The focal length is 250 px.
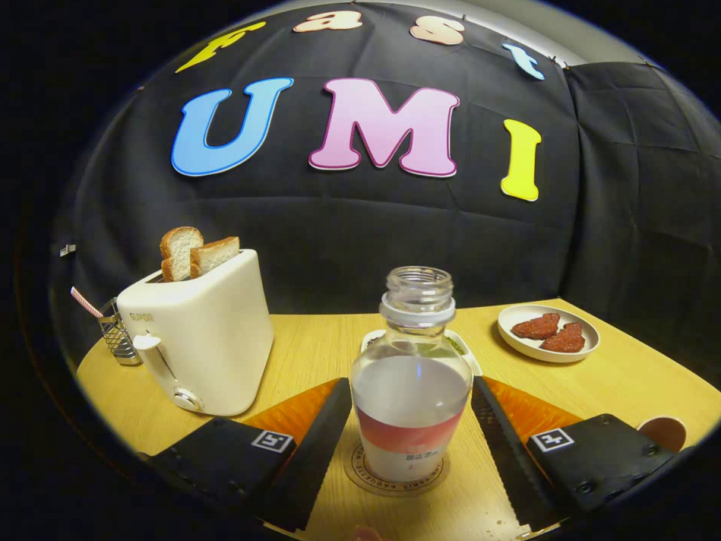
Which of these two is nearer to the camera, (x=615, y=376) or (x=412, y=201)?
(x=615, y=376)

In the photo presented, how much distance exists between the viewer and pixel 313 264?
55.2 centimetres

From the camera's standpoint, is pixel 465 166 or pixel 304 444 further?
pixel 465 166

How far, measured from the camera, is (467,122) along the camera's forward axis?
0.517m

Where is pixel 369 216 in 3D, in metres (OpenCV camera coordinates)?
(0.017, -0.137, 0.545)

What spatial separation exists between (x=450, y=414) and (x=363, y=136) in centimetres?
58.8

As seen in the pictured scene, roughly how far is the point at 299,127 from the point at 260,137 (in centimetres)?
9.2

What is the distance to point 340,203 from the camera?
1.733 ft

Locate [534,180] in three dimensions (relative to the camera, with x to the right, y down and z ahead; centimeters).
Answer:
(52.1, -33.9, 59.1)

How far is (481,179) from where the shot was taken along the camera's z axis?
1.848ft

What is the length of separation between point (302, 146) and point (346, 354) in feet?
1.597

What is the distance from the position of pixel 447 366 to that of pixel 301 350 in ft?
1.018

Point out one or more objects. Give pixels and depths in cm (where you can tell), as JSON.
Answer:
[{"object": "small white dish", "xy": [463, 346], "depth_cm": 33.2}, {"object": "wire holder", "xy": [115, 339]}, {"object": "coaster", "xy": [397, 487]}, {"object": "cup", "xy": [662, 433]}, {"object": "worktop", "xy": [303, 352], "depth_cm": 36.0}, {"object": "plate", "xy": [523, 346], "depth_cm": 29.6}]

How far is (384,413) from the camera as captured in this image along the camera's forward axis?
0.097 m

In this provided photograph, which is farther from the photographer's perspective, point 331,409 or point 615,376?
point 615,376

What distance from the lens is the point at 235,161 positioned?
463 millimetres

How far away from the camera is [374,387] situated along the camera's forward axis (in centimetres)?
10.4

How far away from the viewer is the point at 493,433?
0.079 meters
